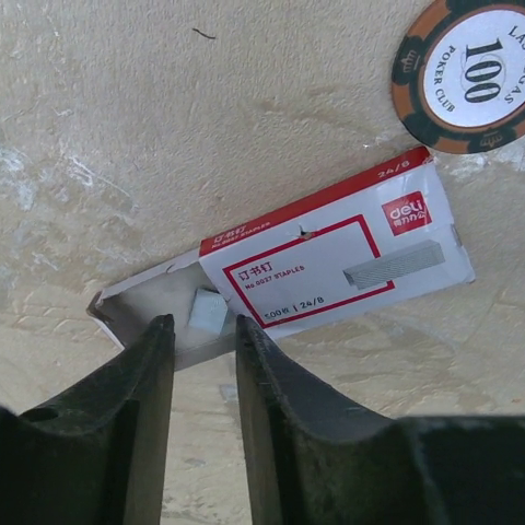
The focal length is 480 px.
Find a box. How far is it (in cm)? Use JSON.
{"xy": [353, 251], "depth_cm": 13.1}
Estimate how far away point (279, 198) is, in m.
0.14
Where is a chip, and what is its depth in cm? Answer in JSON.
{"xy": [489, 54], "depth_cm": 10.7}
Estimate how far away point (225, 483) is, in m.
0.23
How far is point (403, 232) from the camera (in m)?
0.13
